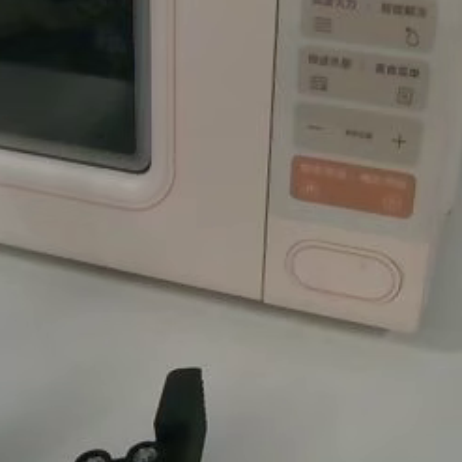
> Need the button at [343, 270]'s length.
5.7 centimetres.
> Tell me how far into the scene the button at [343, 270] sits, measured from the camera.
36.2 centimetres.
